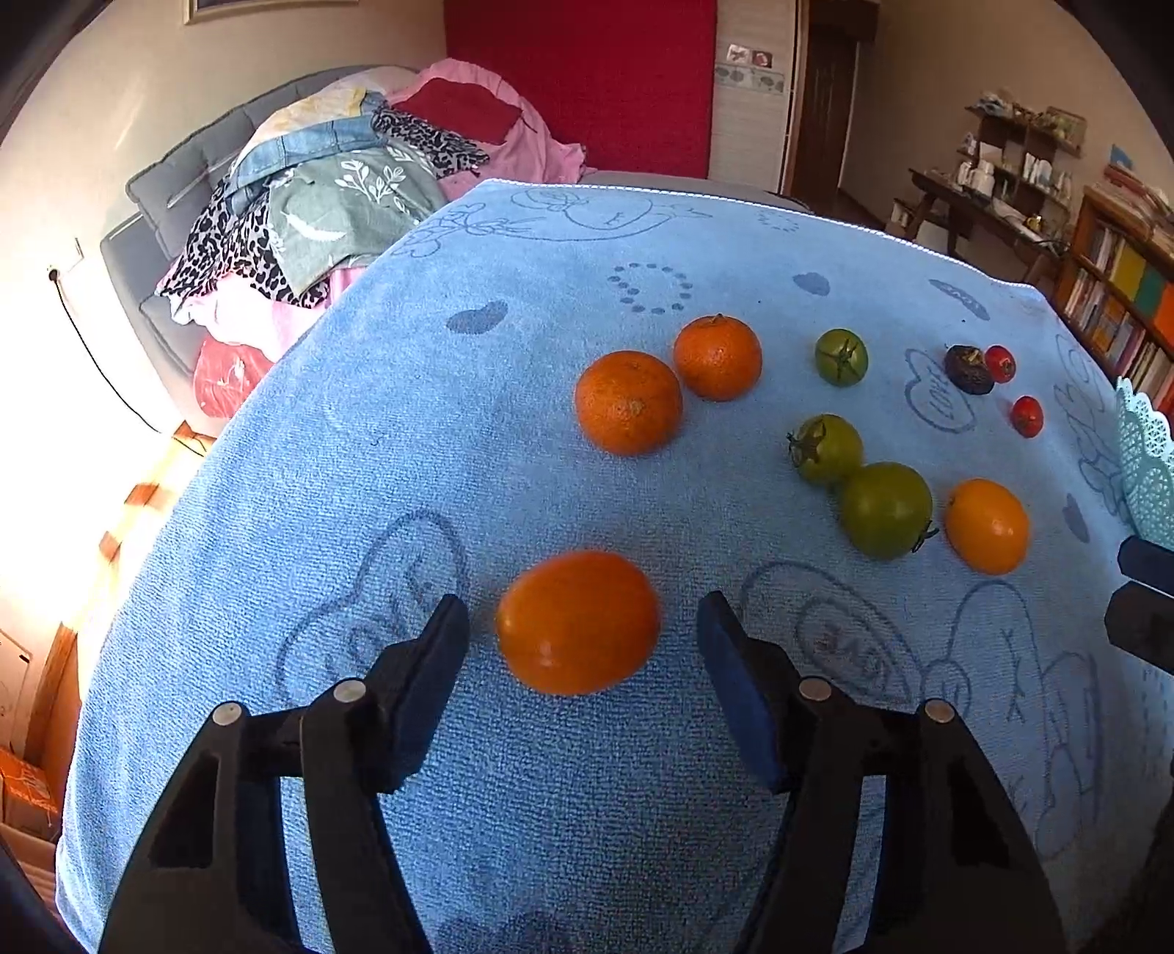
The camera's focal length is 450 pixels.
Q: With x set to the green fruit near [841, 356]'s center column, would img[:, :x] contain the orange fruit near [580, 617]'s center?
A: yes
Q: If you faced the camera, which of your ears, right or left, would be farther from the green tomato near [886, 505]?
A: right
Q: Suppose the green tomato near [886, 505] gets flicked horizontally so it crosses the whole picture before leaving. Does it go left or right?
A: left
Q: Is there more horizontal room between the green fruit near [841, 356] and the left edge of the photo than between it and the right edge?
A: yes
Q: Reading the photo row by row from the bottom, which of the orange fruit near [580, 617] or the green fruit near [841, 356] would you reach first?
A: the orange fruit
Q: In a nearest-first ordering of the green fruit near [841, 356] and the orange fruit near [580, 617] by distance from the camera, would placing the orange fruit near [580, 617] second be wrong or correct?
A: wrong
